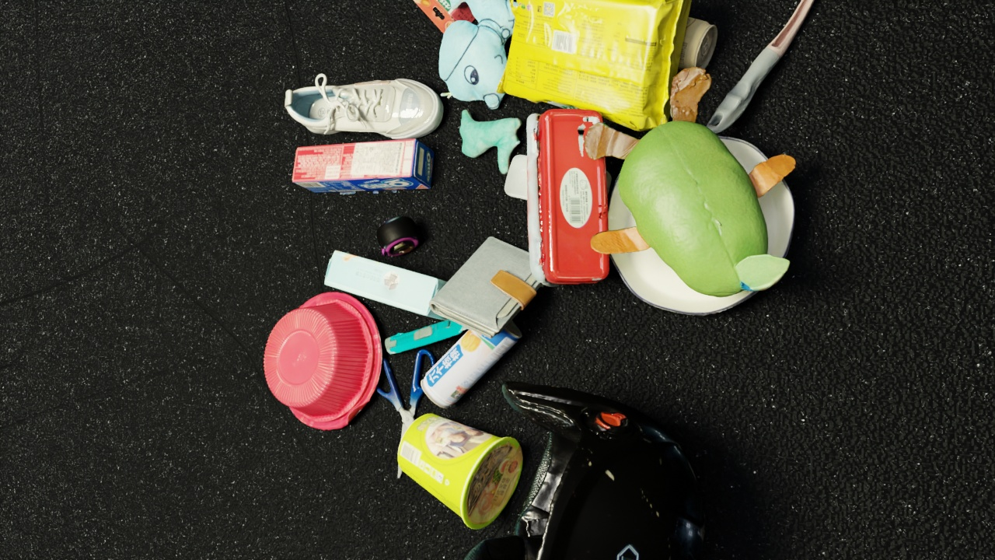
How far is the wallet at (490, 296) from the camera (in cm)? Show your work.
Opposite edges: (524, 250), (456, 323)
Actual size ≈ 12.1 cm
Size in pixels = sqrt((524 - 456)^2 + (323 - 250)^2) = 100 px
Focal length ≈ 710 px
Distance = focal length * actual size / size in pixels = 710 * 12.1 / 100 = 85.9 cm
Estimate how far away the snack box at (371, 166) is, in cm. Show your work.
Opposite edges: (293, 170), (433, 162)
Actual size ≈ 19.9 cm
Size in pixels = sqrt((433 - 293)^2 + (170 - 162)^2) = 140 px
Distance = focal length * actual size / size in pixels = 710 * 19.9 / 140 = 100.9 cm
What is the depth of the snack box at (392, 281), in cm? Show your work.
Opposite edges: (324, 284), (443, 318)
Actual size ≈ 16.4 cm
Size in pixels = sqrt((443 - 324)^2 + (318 - 284)^2) = 124 px
Distance = focal length * actual size / size in pixels = 710 * 16.4 / 124 = 93.9 cm
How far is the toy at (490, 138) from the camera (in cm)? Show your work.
Opposite edges: (459, 132), (519, 142)
Actual size ≈ 8.1 cm
Size in pixels = sqrt((519 - 459)^2 + (142 - 132)^2) = 61 px
Distance = focal length * actual size / size in pixels = 710 * 8.1 / 61 = 94.3 cm
